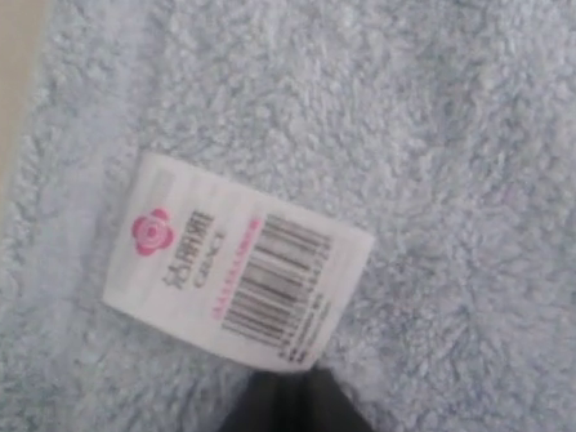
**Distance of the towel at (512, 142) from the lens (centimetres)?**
12.8

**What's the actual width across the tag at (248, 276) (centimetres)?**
3.2

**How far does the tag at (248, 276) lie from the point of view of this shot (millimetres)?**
122

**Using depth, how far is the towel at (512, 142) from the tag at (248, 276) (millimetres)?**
59

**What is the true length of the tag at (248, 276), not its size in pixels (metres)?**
0.045

